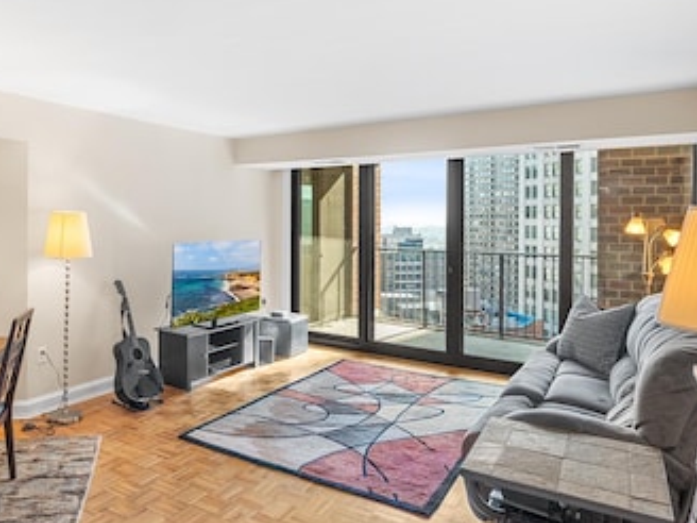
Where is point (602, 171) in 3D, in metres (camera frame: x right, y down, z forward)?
(2.06, -0.80, 5.05)

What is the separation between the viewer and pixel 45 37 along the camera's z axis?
233 centimetres

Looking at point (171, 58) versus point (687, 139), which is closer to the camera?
point (171, 58)

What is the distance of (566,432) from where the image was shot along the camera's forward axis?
2250 millimetres

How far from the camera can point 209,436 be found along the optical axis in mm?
3525

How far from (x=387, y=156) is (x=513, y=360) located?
2.21m

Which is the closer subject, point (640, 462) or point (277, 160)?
point (640, 462)

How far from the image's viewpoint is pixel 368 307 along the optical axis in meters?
6.09

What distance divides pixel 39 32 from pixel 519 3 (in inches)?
85.1

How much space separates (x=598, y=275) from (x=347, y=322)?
8.15 feet

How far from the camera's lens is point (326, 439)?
3.65 m

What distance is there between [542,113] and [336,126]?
1.75 m

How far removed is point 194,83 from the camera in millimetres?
3336

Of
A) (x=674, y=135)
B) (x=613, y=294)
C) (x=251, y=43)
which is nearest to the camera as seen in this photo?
(x=251, y=43)

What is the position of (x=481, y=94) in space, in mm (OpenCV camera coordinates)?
(894, -1207, 4030)

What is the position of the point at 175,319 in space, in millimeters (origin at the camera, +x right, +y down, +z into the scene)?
(-1570, 516, 4651)

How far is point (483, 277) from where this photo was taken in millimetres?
5660

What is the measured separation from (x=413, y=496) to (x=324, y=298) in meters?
3.62

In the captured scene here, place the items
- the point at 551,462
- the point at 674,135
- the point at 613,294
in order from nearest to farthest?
1. the point at 551,462
2. the point at 674,135
3. the point at 613,294

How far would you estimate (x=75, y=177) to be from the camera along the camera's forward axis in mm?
3870

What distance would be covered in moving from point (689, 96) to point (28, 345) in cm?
488

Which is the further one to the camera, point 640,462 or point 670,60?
point 670,60

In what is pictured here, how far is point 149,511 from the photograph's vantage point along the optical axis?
2613 mm
